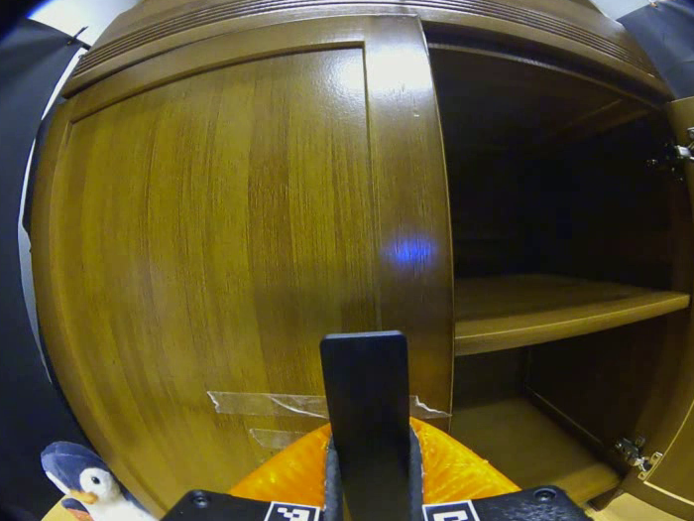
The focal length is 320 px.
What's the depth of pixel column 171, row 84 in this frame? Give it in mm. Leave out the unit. 130
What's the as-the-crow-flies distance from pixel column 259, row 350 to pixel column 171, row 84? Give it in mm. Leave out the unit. 170
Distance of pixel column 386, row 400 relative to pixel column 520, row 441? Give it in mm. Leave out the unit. 397
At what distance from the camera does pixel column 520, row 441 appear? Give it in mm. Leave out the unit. 333
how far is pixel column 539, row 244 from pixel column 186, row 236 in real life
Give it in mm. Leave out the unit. 451
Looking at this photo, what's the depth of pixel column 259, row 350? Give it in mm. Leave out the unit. 141
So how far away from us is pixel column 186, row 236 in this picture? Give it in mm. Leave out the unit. 138
